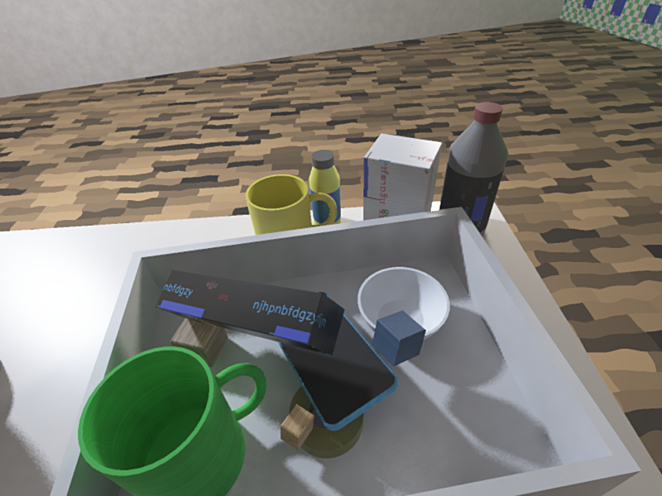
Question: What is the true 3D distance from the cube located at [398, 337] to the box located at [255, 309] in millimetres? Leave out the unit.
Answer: 126

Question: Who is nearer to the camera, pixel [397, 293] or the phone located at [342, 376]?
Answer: phone located at [342, 376]

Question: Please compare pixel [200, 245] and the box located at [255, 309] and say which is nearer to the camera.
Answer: box located at [255, 309]

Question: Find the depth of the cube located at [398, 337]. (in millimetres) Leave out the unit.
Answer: 330

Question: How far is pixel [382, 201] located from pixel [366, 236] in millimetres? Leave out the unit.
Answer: 56

